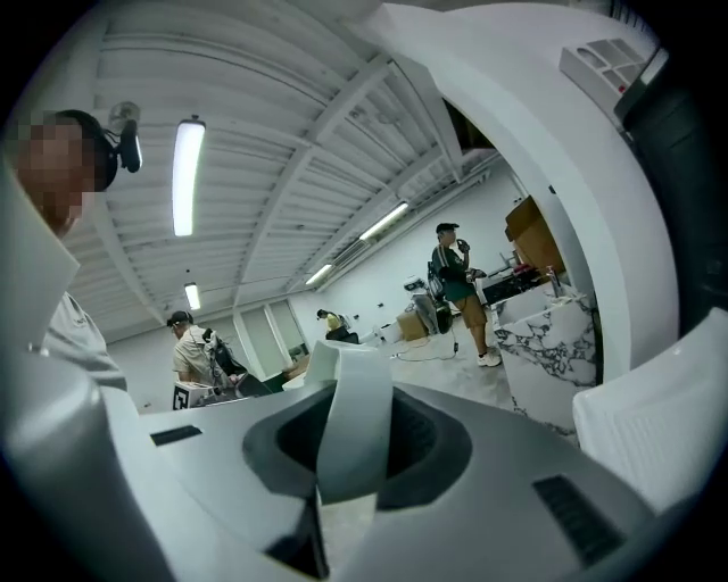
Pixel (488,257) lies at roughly 3258mm from the camera.
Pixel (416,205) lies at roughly 3825mm from the camera.
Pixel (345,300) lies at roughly 5663mm from the camera.
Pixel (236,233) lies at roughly 2139mm from the camera.
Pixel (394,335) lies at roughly 4277mm from the camera.
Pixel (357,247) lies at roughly 4348mm from the camera.
